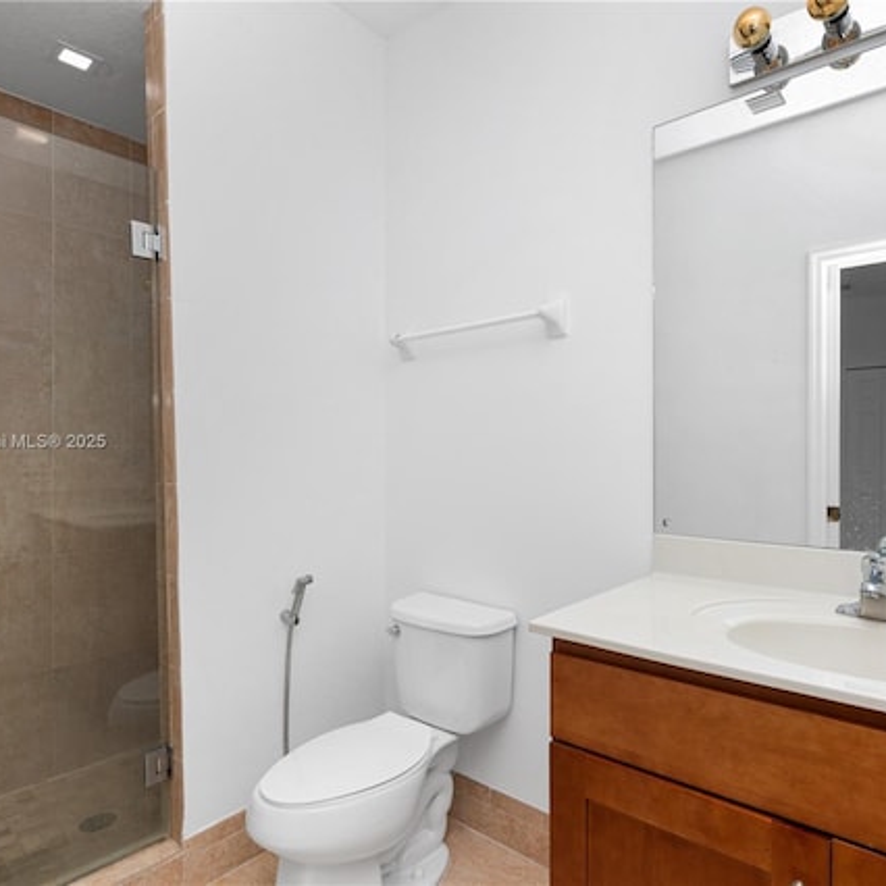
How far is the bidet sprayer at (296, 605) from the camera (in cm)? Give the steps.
Endpoints: (305, 574), (286, 628)
True size ≈ 16.7 cm
Size in pixels = √((305 − 286)² + (628 − 574)²) = 57 px
Focal length ≈ 640 px
Distance from the camera = focal length × true size ÷ size in pixels = 640 × 16.7 ÷ 57 = 187.5 cm
